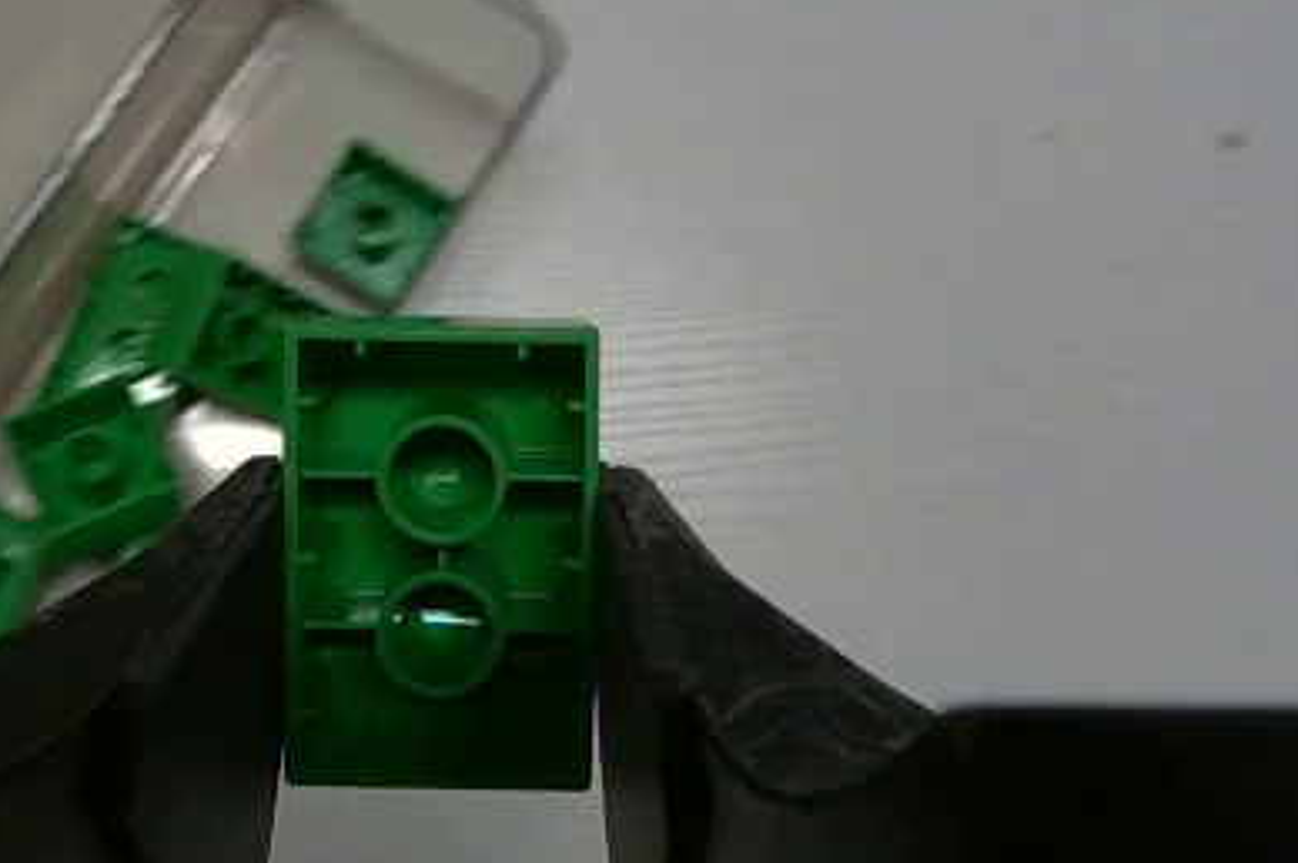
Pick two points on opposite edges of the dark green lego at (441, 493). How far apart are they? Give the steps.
Actual size ~ 4.7 cm
Opposite edges: (441, 322), (441, 784)
Size in pixels = 784 - 322 = 462 px
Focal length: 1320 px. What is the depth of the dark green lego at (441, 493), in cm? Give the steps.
Distance from the camera = focal length * actual size / size in pixels = 1320 * 4.7 / 462 = 13.4 cm
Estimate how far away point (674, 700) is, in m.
0.082
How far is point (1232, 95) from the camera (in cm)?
38.1
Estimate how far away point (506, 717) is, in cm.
13.4
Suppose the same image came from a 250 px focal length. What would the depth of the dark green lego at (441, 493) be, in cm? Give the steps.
Distance from the camera = focal length * actual size / size in pixels = 250 * 4.7 / 462 = 2.5 cm
